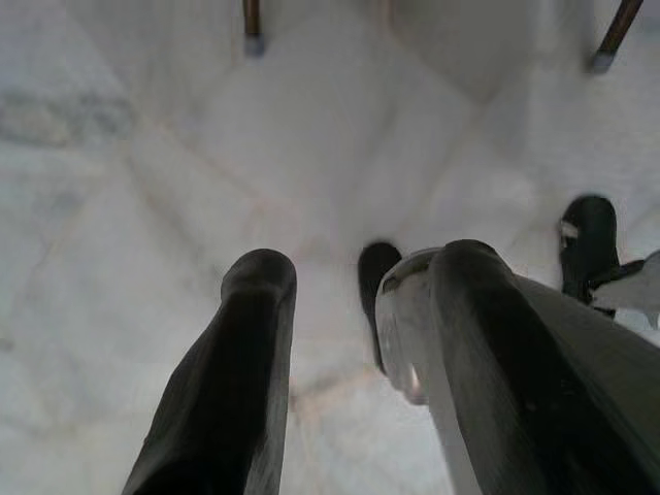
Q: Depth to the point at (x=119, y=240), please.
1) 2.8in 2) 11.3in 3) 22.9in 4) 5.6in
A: 3) 22.9in
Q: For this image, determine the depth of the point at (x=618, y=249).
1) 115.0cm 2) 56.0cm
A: 2) 56.0cm
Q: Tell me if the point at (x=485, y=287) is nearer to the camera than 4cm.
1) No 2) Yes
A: 1) No
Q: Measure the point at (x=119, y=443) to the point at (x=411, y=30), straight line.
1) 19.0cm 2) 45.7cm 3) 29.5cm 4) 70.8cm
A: 4) 70.8cm
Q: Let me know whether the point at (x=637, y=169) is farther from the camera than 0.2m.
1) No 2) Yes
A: 2) Yes
